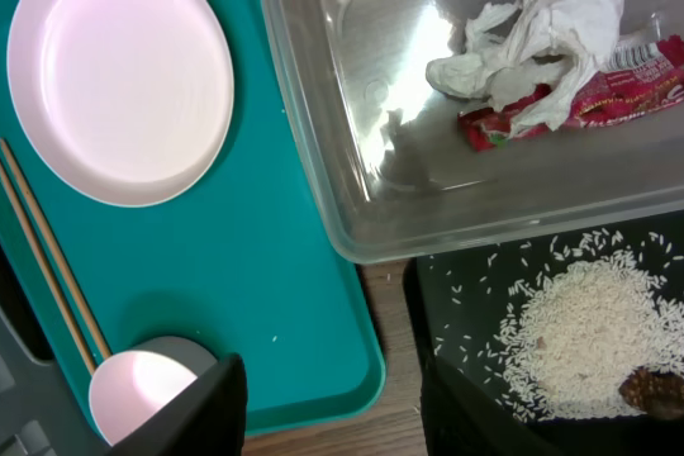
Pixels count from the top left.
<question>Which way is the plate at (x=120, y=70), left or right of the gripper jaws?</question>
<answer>Left.</answer>
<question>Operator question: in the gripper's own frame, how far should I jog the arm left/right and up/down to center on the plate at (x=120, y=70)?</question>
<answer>Left 16.6 cm and up 5.0 cm.</answer>
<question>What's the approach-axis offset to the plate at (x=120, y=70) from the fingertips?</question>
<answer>26.6 cm.</answer>
